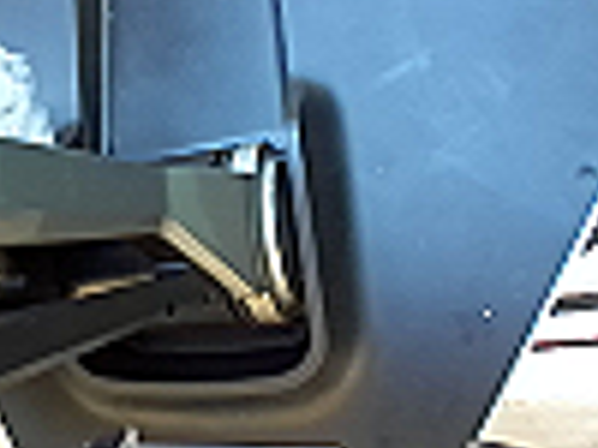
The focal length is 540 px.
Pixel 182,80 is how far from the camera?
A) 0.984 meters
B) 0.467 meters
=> B) 0.467 meters
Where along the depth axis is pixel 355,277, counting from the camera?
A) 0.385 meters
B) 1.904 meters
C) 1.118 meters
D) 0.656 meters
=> A) 0.385 meters
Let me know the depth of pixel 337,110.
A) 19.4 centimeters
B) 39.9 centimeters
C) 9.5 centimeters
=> B) 39.9 centimeters
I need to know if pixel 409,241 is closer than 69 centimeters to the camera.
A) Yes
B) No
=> A) Yes
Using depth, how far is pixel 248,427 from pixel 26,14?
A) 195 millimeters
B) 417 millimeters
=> B) 417 millimeters
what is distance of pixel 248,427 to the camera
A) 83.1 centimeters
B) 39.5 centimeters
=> B) 39.5 centimeters
